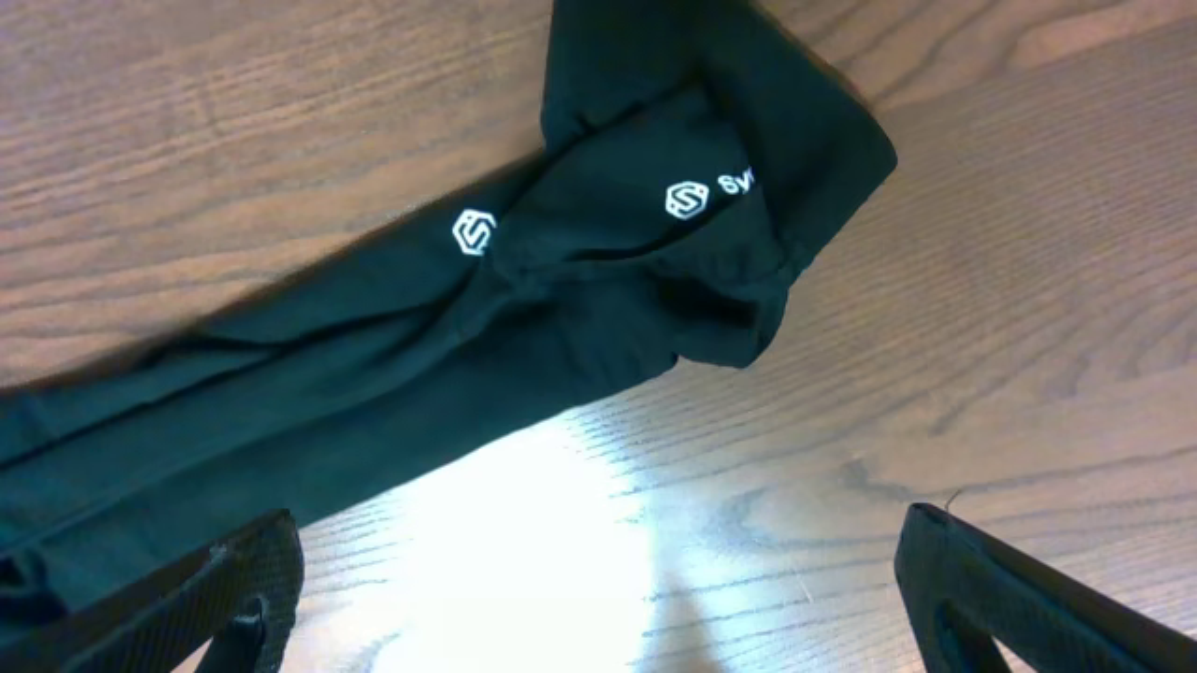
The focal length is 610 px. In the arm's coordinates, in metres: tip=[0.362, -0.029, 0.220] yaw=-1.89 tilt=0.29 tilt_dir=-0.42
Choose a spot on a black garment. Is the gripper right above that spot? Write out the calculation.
Black garment: at (425, 346)
Where the gripper would land: (581, 342)
Error right in the picture ~ -0.080 m
Error up in the picture ~ -0.003 m
Picture right, in the arm's axes = (cos(yaw), sin(yaw)) = (cos(-1.89), sin(-1.89)) = (-0.314, -0.949)
Picture up, in the arm's axes = (-sin(yaw), cos(yaw)) = (0.949, -0.314)
Move = error right * picture right + error up * picture up = -0.080 * (-0.314, -0.949) + (-0.003) * (0.949, -0.314) = (0.022, 0.077) m
Goal = tip + move = (0.362, -0.029) + (0.022, 0.077) = (0.384, 0.048) m
Length of the move = sqrt(0.022**2 + 0.077**2) = 0.080 m
Lined up (within 0.02 m)? 0.080 >= 0.02, so no
